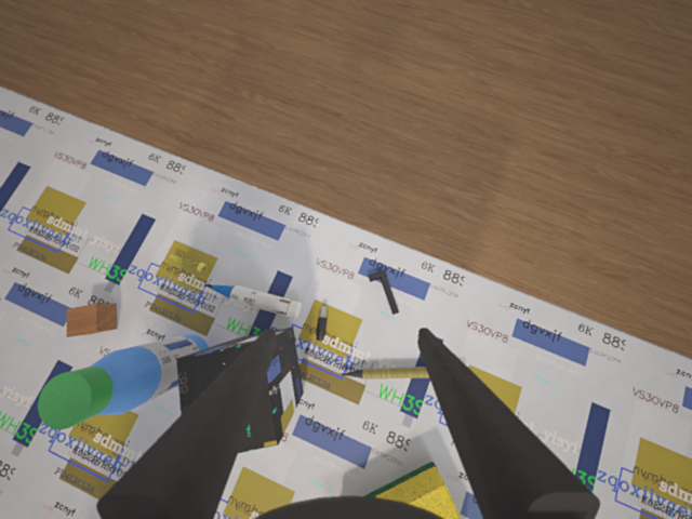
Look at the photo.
1. How distant is the marker @ (258, 300) from the bottle @ (115, 382)? In meters, please.
0.110m
2. Seen from the camera, which is farther off, the bolt @ (196, 265) or the box @ (274, 391)?
The bolt
3. Along the viewing direction, how far away is the pen @ (389, 373)? In meters, please.
0.230m
4. What's the range from the camera to the hex key @ (386, 289)? In meters, please.
0.246m
